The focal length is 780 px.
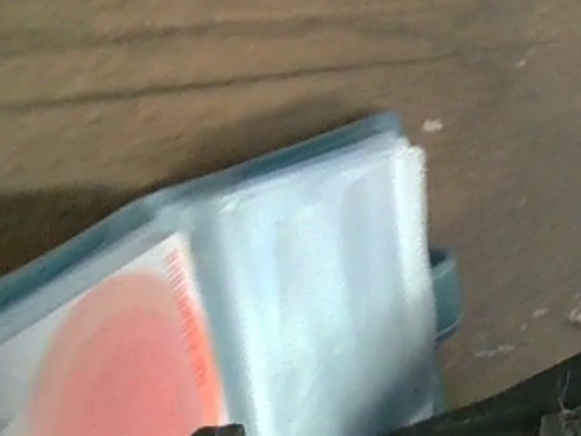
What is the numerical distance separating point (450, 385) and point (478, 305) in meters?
0.028

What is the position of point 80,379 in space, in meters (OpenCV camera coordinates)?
(-0.033, 0.026, 0.132)

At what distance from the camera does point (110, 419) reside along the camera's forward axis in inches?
5.37

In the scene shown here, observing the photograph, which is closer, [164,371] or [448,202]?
[164,371]

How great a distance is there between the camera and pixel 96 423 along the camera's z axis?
5.29 inches

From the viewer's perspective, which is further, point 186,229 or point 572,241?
point 572,241

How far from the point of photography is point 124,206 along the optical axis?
0.157 meters

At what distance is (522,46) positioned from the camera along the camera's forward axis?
269 mm

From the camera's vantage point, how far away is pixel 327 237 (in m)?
0.173

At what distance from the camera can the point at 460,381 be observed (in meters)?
0.247

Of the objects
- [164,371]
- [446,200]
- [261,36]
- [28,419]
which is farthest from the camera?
[446,200]

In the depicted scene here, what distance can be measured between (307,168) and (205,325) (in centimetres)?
4.1

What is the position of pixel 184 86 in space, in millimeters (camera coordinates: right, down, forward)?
(-22, -28, 167)

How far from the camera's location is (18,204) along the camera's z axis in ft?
0.470

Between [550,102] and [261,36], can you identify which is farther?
[550,102]

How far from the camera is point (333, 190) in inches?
6.84

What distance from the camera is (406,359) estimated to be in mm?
197

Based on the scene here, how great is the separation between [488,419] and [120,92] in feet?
0.387

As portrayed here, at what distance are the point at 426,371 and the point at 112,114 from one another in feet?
0.348

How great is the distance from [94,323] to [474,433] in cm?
10.6

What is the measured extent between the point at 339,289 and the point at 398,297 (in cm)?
2.0

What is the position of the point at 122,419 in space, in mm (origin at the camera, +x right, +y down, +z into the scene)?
(-28, 34, 138)

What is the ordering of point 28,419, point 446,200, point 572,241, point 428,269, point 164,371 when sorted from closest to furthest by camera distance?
point 28,419
point 164,371
point 428,269
point 446,200
point 572,241
